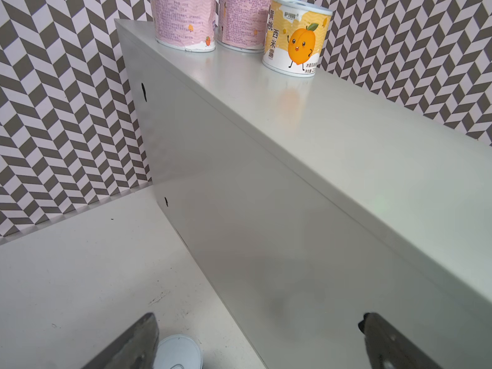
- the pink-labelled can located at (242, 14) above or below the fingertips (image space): Above.
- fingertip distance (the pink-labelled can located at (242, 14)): 0.334 m.
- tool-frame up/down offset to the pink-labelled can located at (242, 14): Up by 0.173 m.
